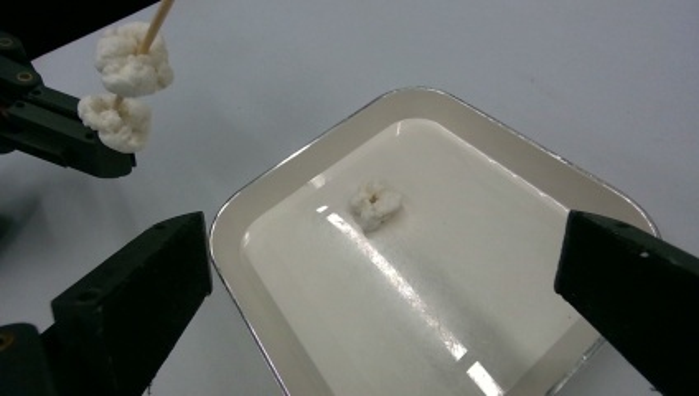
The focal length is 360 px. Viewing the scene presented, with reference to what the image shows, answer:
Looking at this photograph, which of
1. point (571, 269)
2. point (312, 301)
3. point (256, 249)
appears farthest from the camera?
point (256, 249)

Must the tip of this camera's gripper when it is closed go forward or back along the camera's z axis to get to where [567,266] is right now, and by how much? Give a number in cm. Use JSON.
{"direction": "back", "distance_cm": 2.8}

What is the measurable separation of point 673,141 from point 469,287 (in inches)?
5.08

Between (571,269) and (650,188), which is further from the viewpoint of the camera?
(650,188)

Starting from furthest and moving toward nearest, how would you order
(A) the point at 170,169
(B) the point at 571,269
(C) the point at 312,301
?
(A) the point at 170,169 > (C) the point at 312,301 > (B) the point at 571,269

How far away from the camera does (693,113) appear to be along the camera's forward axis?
181mm

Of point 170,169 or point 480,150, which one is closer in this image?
point 480,150

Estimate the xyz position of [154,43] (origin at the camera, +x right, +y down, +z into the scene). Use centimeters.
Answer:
(-6.3, -5.0, 11.5)

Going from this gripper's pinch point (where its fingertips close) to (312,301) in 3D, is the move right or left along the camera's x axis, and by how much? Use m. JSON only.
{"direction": "left", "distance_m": 0.025}

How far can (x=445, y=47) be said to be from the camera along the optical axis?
25.4cm

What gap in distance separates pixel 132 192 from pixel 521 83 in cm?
25.3

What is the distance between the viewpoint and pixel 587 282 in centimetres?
7.9

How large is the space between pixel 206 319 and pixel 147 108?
0.317 ft

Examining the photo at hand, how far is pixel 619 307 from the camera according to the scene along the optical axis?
0.072 m

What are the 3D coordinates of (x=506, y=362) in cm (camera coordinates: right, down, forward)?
(5.8, 6.1, 13.1)

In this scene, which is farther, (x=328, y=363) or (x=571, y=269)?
(x=328, y=363)

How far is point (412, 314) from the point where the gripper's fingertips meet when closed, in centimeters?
5.8

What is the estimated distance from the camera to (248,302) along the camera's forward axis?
16.0cm

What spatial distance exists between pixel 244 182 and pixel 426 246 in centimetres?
11.4

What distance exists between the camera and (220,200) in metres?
0.209

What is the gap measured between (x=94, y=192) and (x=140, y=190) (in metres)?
0.036

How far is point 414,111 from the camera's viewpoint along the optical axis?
0.691 ft

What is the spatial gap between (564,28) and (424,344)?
0.751 ft

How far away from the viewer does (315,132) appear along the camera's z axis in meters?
0.227

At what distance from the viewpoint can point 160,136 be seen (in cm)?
25.8

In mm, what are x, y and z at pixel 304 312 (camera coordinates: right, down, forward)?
(-20, 51, 158)

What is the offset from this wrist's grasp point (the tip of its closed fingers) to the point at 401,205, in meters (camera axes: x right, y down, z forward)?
(0.016, -0.003, 0.060)
